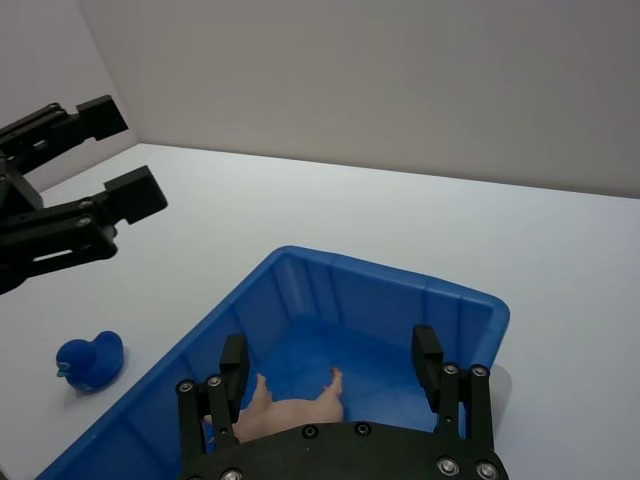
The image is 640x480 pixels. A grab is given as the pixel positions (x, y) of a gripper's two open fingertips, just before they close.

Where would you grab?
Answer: [[71, 397], [124, 327]]

